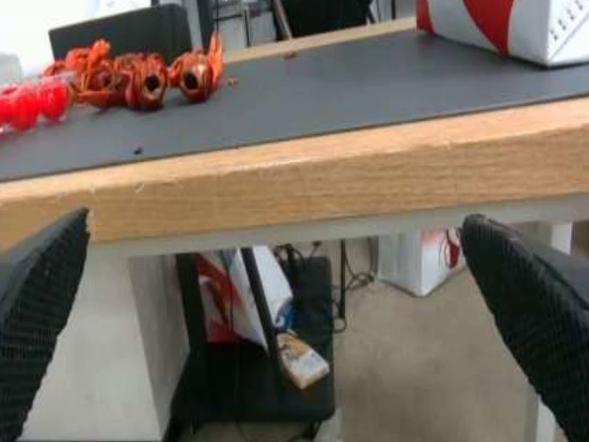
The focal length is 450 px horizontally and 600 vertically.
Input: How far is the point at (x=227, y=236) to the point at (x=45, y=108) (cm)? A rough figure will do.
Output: As the crow flies, the point at (x=227, y=236) to the point at (x=45, y=108) is 26 cm.
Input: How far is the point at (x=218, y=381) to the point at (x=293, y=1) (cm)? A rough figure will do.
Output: As the crow flies, the point at (x=218, y=381) to the point at (x=293, y=1) is 202 cm.
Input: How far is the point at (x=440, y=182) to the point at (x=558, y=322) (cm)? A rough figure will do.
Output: As the crow flies, the point at (x=440, y=182) to the point at (x=558, y=322) is 10 cm.
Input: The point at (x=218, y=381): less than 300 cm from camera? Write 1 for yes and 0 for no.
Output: 1
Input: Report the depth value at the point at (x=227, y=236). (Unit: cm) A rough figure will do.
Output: The camera is separated from the point at (x=227, y=236) by 21 cm.
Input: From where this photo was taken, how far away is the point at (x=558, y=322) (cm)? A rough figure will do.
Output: The scene depth at the point at (x=558, y=322) is 9 cm.
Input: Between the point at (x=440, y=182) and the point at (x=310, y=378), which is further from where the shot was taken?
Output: Measured from the camera, the farther of the point at (x=310, y=378) and the point at (x=440, y=182) is the point at (x=310, y=378).
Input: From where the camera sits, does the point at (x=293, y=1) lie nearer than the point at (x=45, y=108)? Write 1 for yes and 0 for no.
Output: 0
